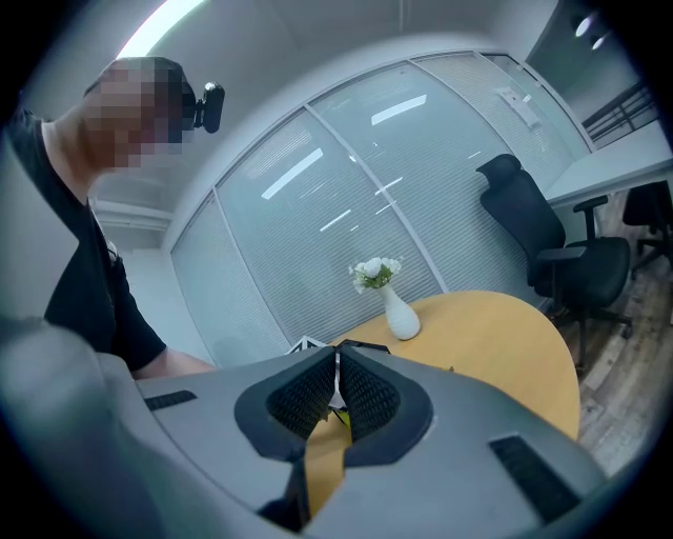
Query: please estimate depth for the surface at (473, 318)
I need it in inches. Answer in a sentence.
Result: In this image, the depth of the surface at (473, 318) is roughly 14.2 inches.
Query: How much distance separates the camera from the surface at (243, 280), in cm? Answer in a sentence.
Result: The camera sees the surface at (243, 280) at a depth of 113.5 centimeters.
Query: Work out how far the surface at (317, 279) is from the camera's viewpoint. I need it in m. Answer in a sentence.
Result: The surface at (317, 279) appears at a camera distance of 1.011 meters.
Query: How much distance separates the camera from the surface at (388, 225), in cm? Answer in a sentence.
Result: The camera sees the surface at (388, 225) at a depth of 89.4 centimeters.
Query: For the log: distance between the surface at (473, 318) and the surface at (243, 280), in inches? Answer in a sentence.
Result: As the crow flies, the surface at (473, 318) to the surface at (243, 280) is 53.8 inches.
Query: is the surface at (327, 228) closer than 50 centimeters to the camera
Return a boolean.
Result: False
